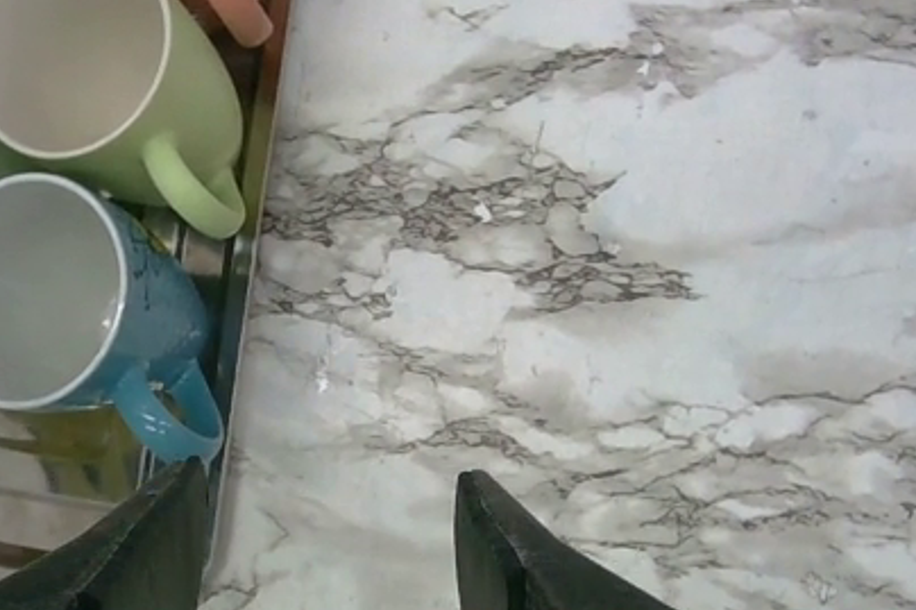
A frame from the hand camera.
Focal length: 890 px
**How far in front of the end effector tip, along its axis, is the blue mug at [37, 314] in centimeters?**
17.2

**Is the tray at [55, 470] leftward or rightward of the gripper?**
left

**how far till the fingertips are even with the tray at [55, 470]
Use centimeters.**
15.4

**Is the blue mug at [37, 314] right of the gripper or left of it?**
left

